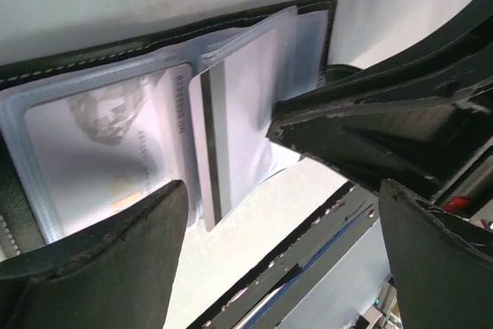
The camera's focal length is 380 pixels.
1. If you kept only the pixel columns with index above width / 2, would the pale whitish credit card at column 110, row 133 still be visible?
No.
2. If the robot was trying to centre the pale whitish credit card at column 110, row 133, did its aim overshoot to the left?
No.
